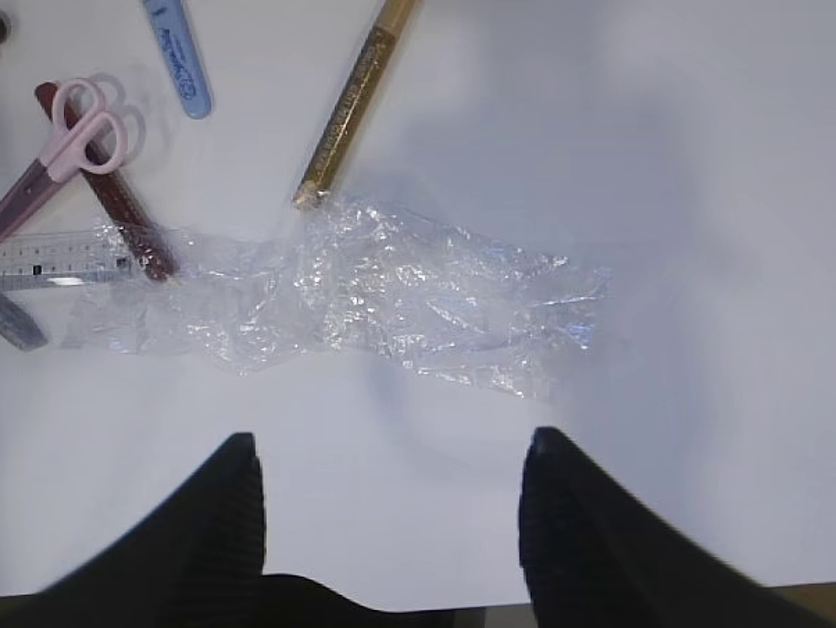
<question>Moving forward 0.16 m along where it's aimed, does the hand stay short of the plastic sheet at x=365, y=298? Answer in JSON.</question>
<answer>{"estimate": true}</answer>
